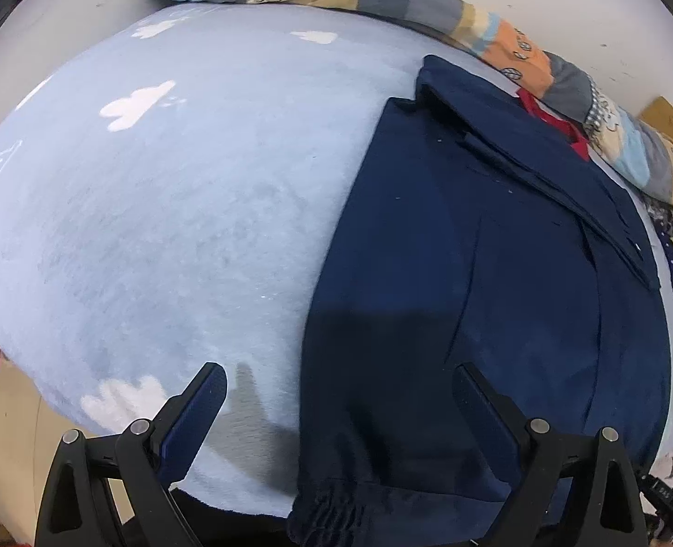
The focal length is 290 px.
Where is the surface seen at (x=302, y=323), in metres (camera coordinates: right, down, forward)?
(-0.018, 0.027, 0.153)

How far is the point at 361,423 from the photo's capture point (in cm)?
12.1

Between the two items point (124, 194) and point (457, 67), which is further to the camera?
point (457, 67)

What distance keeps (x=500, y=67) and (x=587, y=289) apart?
577 mm

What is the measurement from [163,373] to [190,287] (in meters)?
0.050

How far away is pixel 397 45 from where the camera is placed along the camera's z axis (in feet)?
1.271

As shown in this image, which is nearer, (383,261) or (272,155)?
(383,261)

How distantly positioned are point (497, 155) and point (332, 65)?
0.755 ft

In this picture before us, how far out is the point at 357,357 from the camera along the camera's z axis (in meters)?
0.134

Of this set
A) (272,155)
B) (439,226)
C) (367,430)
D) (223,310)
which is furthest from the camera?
(272,155)

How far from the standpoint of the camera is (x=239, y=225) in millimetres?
172

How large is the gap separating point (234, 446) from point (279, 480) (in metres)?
0.028

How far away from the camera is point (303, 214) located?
0.605ft

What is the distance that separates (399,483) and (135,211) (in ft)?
0.766

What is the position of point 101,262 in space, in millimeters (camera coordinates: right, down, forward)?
(-156, -9, 143)

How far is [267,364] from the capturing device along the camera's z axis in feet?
0.456

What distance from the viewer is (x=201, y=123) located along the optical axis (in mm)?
212

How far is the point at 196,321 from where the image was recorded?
0.140 metres

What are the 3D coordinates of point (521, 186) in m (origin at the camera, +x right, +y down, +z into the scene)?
(0.182, -0.088, 0.232)

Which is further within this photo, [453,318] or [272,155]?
[272,155]

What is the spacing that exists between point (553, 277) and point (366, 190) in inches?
6.61

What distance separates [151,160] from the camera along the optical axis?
0.186 metres

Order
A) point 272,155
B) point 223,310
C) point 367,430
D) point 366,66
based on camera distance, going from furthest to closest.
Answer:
point 366,66
point 272,155
point 223,310
point 367,430
